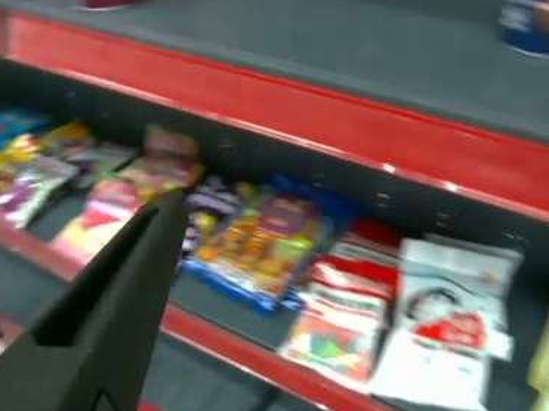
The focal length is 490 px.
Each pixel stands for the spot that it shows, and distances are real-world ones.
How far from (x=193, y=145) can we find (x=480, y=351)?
0.643m

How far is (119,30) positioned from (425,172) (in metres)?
0.267

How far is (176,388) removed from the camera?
110.4 cm

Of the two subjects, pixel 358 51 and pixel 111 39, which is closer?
pixel 358 51

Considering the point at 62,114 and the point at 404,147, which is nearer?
the point at 404,147

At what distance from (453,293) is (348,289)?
0.464ft

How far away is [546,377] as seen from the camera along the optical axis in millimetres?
573

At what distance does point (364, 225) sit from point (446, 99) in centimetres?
53.0

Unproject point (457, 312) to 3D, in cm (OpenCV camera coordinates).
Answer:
(24.2, 14.0, 61.8)

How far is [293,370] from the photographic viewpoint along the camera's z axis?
63.7 cm

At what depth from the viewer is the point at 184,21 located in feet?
1.372

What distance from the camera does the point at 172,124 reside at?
0.979 m

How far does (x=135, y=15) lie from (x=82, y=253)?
501 mm

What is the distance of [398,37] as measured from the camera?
37.3 cm

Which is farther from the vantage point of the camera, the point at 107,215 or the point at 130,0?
the point at 107,215

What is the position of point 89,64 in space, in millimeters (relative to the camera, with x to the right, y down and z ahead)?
(-145, -114, 424)

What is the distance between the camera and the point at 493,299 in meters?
0.630

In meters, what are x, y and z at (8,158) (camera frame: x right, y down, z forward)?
(-0.507, -0.089, 1.035)

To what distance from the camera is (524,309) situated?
0.662 meters

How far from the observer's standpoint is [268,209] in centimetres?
81.2

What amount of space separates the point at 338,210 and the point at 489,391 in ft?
1.158

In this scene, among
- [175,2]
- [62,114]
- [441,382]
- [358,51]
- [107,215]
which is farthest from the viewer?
[62,114]

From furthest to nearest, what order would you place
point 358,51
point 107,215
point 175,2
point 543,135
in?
1. point 107,215
2. point 175,2
3. point 358,51
4. point 543,135
